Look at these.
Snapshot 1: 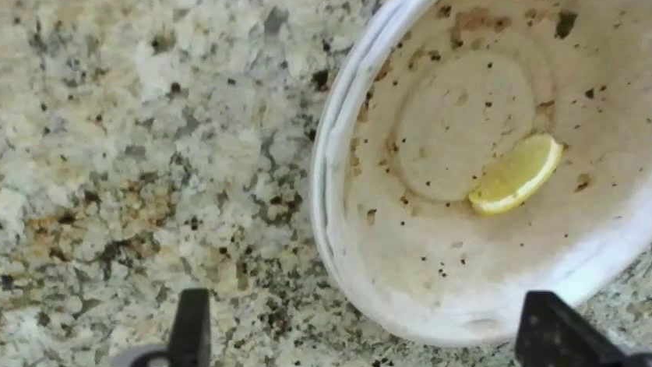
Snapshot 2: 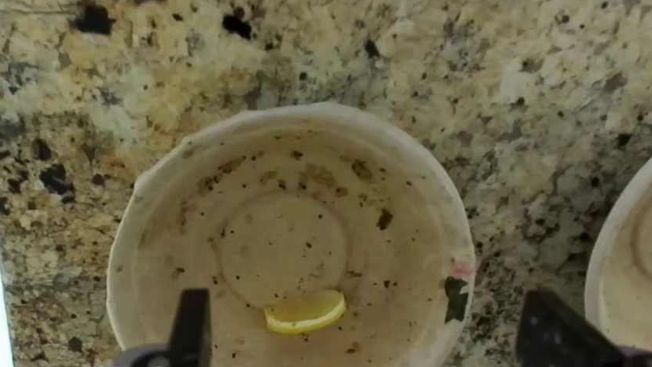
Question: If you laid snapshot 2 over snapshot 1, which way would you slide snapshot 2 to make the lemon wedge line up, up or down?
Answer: up

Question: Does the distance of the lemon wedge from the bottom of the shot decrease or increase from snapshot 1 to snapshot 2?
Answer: decrease

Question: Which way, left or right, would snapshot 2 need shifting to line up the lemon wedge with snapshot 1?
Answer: right

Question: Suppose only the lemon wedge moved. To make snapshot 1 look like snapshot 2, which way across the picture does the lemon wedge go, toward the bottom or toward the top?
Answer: toward the bottom

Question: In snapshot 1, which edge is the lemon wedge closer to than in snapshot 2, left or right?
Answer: right

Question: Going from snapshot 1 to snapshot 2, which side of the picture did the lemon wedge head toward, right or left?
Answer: left

